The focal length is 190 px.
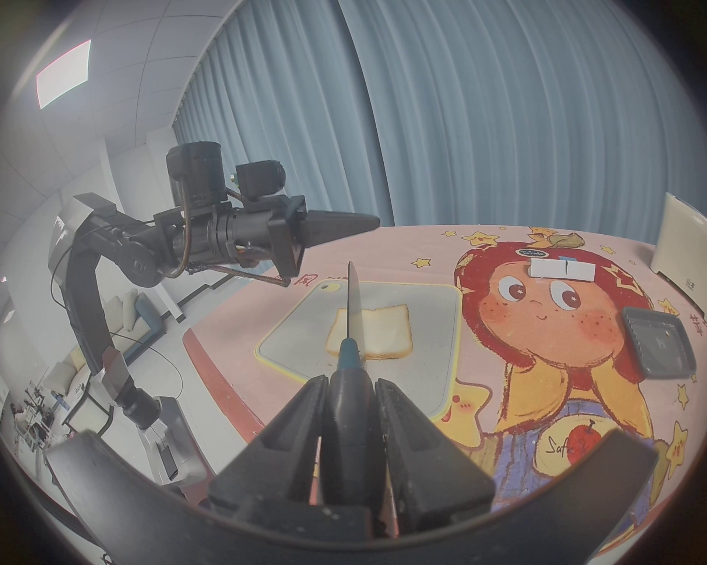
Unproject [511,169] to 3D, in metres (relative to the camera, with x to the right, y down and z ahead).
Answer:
(0.689, -0.498, 0.607)

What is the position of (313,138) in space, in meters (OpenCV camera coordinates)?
(-0.248, -0.901, 1.003)

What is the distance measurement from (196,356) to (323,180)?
1.209 m

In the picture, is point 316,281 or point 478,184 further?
point 478,184

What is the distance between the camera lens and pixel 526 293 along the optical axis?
0.205 metres

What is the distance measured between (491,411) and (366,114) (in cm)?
117.0

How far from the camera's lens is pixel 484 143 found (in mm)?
613

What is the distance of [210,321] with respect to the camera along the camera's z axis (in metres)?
0.361

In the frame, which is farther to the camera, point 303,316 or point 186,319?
point 186,319

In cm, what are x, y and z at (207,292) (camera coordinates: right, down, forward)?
(-248.2, 17.1, 277.8)

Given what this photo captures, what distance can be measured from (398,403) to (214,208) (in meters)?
0.200

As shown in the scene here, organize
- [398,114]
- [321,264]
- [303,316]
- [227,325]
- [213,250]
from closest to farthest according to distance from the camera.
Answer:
[213,250]
[303,316]
[227,325]
[321,264]
[398,114]

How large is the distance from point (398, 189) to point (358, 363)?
101.6 centimetres

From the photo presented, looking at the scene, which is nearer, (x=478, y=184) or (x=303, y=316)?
(x=303, y=316)

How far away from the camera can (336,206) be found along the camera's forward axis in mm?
1230

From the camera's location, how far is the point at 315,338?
24.4 centimetres

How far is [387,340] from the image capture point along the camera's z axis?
0.211m

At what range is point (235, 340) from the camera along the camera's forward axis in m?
0.282

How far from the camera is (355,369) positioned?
0.261 feet

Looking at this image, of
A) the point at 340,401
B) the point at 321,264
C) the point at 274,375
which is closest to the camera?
the point at 340,401

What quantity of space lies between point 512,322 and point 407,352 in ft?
0.425

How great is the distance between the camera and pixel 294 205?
0.165 meters

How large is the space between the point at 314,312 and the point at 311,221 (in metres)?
0.167
